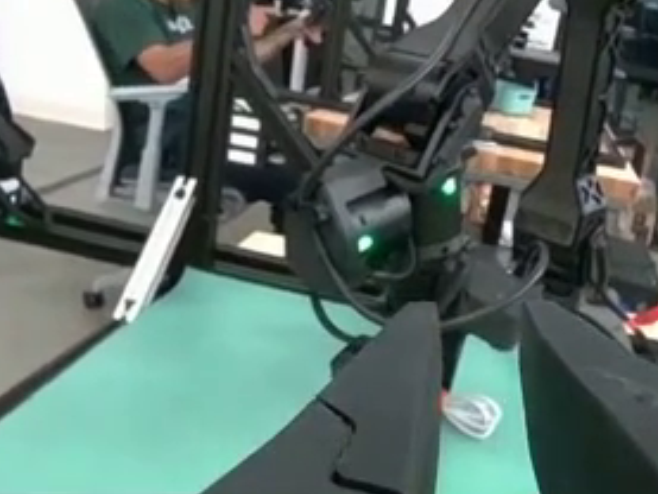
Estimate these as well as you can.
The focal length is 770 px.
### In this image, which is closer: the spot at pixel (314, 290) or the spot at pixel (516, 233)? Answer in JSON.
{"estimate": "spot at pixel (314, 290)"}

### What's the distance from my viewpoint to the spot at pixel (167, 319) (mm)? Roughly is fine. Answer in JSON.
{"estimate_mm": 726}

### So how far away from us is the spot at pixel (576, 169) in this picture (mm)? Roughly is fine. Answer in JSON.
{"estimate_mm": 652}

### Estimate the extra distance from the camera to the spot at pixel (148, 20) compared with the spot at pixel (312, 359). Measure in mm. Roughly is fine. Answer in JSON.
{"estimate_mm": 1693}

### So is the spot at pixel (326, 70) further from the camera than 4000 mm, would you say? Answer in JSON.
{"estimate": false}

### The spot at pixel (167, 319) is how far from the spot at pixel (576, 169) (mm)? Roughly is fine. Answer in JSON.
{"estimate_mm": 391}

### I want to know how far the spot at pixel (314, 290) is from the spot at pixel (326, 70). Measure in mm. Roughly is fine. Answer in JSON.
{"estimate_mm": 1689}

